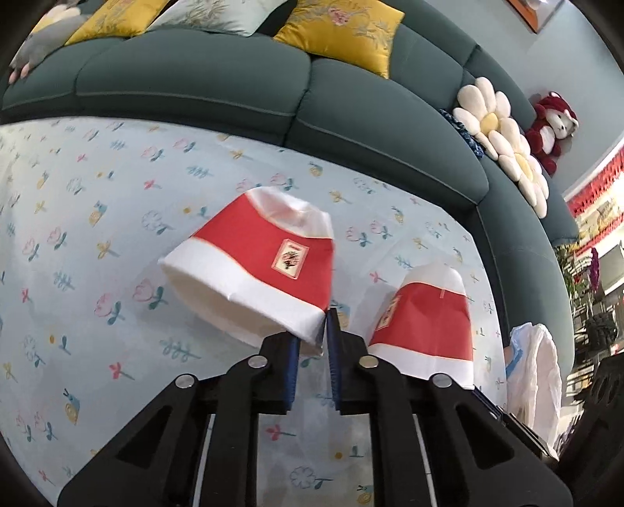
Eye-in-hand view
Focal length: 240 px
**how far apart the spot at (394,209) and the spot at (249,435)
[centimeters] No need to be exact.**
24 cm.

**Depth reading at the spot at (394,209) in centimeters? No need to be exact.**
24 cm.

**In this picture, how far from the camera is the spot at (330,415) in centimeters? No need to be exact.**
12 cm.

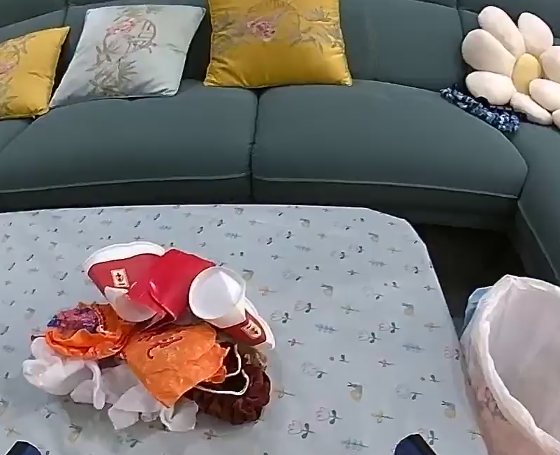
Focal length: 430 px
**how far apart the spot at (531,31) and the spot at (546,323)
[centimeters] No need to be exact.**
129 cm.

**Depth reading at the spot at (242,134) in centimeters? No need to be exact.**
102 cm.

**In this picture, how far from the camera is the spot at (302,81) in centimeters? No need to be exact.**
124 cm.

